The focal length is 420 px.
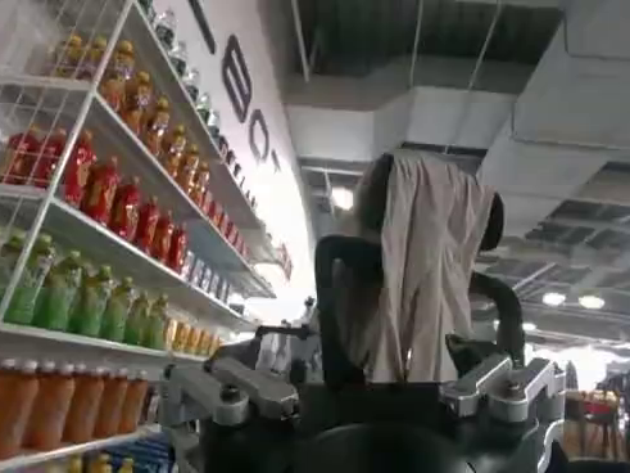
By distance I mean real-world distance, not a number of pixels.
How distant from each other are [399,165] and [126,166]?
83.9 cm

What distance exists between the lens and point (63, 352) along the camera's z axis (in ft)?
3.492

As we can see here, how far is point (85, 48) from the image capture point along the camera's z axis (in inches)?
40.84

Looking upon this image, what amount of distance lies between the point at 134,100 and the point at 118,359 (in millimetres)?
748

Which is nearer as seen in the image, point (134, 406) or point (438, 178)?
point (438, 178)

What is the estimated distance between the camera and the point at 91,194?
105.7cm

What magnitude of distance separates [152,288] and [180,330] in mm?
244

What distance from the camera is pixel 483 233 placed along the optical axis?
77.8 centimetres

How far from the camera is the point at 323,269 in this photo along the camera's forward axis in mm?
694

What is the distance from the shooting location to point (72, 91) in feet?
3.108

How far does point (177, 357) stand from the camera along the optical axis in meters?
1.549

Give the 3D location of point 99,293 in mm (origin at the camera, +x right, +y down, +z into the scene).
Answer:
(-550, 146, 1091)

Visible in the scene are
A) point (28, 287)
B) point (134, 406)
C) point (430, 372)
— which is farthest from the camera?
point (134, 406)

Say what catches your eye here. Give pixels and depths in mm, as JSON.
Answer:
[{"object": "beige cloth", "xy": [421, 278], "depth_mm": 692}]

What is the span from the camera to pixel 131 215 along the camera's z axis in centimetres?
117.8

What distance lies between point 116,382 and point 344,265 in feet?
2.872

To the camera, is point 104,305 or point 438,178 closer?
point 438,178

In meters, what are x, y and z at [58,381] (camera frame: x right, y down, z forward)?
(-0.616, 0.347, 1.022)
